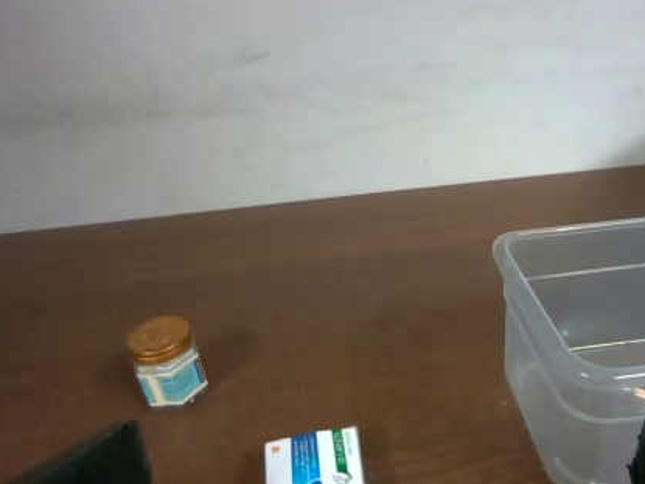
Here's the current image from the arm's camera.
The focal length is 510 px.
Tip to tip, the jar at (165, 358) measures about 5.9 centimeters.
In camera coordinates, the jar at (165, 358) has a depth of 31.8 centimeters.
